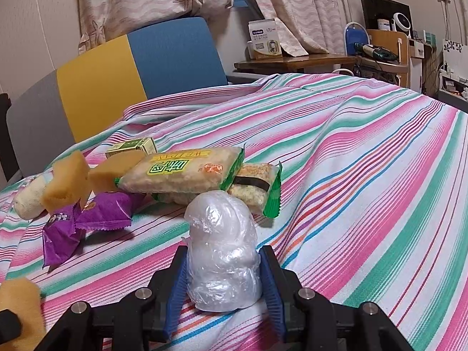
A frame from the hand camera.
the plastic bag seen at [223, 260] grip opening ... 3 cm
camera-nearest of the purple wrapper seen at [60, 234] and the plastic bag seen at [223, 260] ... The plastic bag
spatial distance the purple wrapper seen at [60, 234] to the plastic bag seen at [223, 260] ... 15 cm
